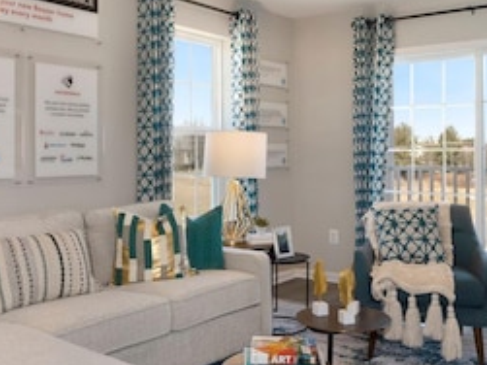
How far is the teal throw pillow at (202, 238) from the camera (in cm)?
381.1
